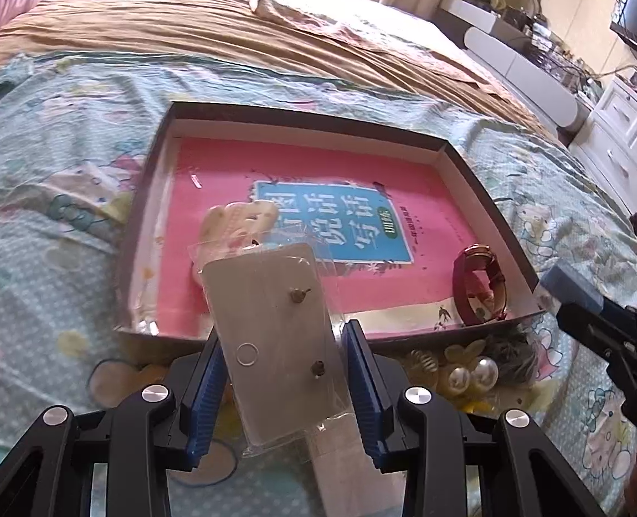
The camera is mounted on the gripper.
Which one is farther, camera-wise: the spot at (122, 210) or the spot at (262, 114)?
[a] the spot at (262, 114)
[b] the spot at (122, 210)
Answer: a
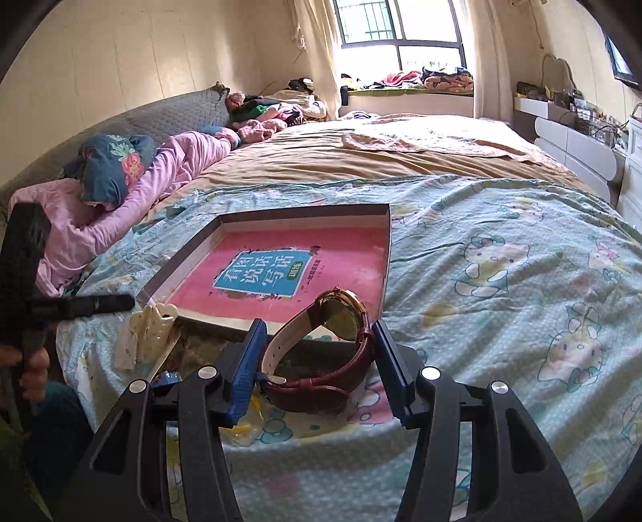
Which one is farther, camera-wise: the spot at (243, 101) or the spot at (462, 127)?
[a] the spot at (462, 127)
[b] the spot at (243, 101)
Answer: b
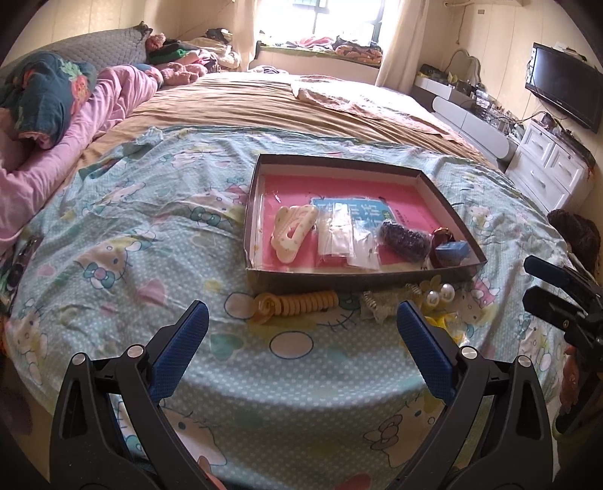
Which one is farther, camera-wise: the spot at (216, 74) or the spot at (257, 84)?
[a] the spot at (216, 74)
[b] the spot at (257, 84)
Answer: a
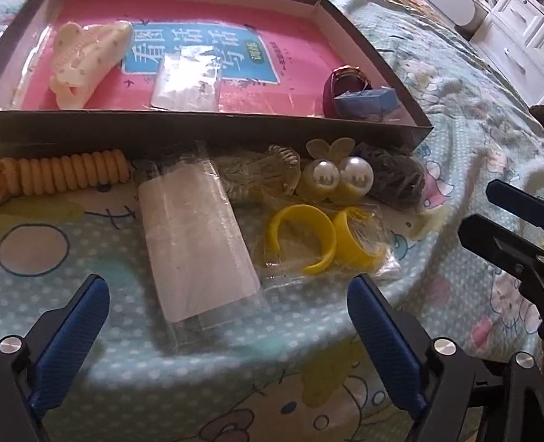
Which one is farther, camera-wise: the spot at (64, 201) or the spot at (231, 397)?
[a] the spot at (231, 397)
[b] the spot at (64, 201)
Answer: b
